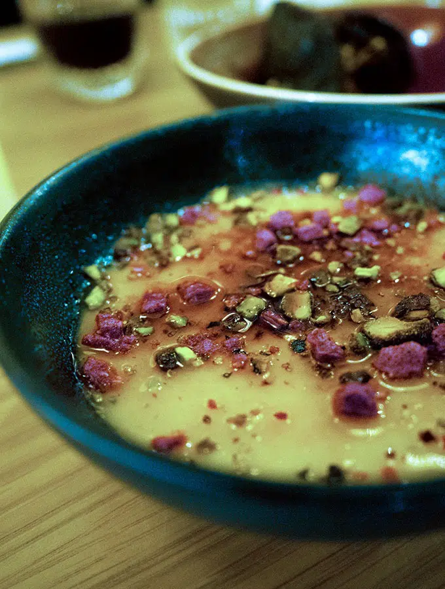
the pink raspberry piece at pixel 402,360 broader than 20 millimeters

No.

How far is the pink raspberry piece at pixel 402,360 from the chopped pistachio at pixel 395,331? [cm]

My estimate is 0.8 centimeters.

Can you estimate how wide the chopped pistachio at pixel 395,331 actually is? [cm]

0.6 centimeters wide.

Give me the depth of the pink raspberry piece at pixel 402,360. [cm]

17.3 centimeters, roughly.

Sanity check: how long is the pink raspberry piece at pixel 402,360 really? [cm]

My estimate is 1.1 centimeters.

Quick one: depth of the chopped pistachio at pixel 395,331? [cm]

17.8 centimeters.

